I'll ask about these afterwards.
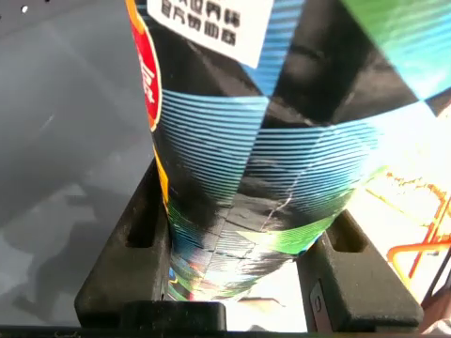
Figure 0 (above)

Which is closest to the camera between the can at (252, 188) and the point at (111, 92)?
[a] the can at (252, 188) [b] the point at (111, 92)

a

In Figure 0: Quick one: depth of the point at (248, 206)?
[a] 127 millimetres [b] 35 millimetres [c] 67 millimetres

c

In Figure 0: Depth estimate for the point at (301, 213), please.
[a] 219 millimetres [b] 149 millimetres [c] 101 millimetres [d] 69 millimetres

d

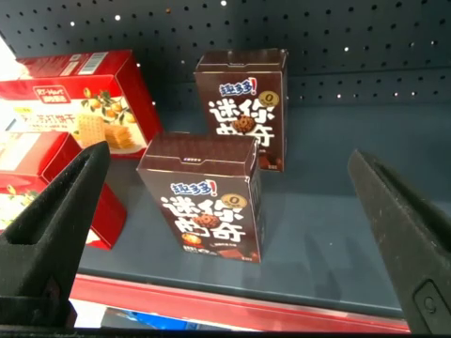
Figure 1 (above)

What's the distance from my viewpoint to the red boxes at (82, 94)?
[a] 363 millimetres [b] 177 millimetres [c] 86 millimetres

a

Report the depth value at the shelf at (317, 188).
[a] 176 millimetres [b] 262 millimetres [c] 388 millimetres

c

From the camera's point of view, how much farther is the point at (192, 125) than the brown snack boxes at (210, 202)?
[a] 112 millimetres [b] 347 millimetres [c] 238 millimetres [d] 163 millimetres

c

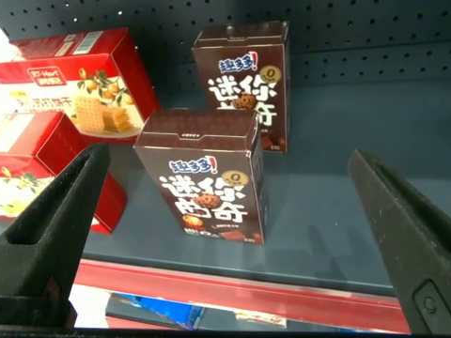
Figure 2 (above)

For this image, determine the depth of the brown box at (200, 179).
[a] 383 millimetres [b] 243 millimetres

b

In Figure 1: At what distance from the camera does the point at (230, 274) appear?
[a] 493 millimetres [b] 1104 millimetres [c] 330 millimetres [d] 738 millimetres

c

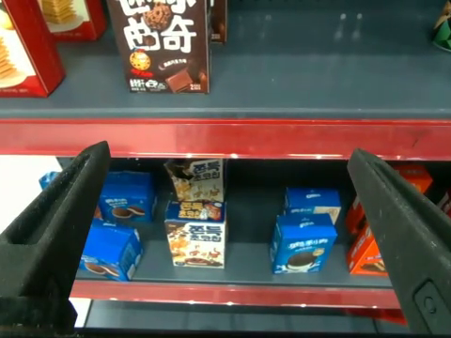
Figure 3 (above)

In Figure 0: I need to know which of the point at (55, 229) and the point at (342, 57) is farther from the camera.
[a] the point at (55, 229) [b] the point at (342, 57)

a

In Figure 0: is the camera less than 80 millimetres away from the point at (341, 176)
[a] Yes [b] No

a

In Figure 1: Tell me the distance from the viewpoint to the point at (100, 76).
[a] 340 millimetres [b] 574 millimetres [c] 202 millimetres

a

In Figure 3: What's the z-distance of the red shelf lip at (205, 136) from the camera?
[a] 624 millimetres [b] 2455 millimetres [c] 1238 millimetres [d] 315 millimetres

d

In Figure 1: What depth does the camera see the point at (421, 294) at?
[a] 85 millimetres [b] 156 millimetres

a

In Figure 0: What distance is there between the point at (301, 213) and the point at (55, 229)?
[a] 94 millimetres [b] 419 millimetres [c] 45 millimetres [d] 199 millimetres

d

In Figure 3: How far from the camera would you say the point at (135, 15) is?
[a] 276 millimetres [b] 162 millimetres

a

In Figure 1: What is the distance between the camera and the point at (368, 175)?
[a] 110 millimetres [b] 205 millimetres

a

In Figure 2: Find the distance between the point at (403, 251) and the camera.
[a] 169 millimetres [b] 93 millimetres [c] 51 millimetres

b

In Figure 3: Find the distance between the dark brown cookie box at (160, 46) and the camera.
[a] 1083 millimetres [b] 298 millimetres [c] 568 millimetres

b

